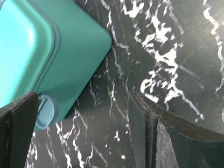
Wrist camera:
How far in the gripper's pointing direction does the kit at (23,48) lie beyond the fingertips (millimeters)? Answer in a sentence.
Measured along the approach axis, the fingertips are short of the kit at (23,48) by 77mm.
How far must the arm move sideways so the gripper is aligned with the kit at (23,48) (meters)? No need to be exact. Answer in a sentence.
The left/right gap between the gripper fingers and the kit at (23,48) measures 0.06m to the left.
